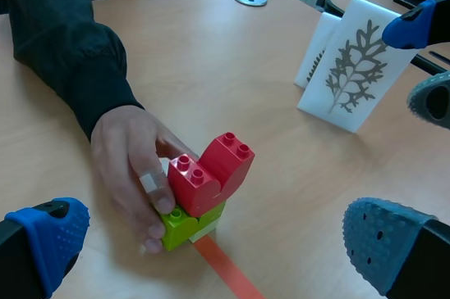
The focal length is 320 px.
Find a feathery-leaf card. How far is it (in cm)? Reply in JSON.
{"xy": [347, 71], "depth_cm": 39.4}
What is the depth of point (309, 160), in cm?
38.5
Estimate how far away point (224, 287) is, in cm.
28.2
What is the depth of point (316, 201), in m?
0.350
